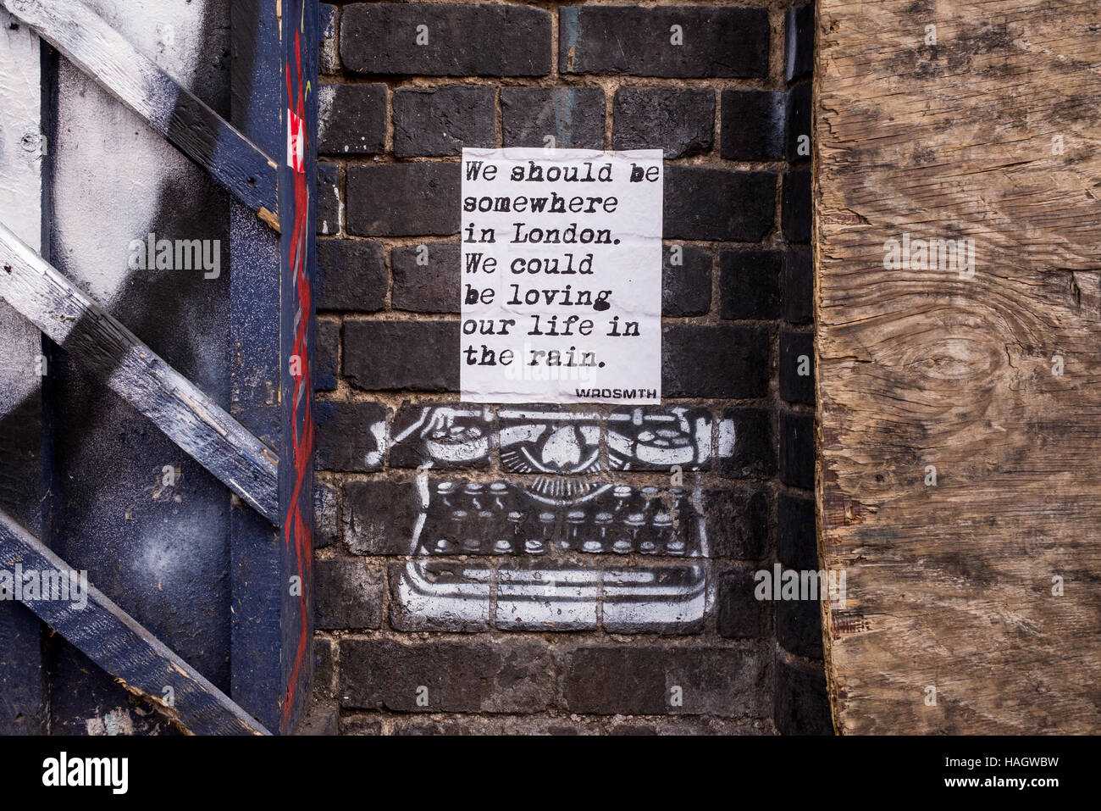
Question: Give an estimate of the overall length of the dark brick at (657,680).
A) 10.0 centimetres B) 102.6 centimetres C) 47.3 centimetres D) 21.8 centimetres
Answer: D) 21.8 centimetres

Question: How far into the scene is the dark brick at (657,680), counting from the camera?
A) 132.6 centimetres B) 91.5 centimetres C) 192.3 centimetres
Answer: B) 91.5 centimetres

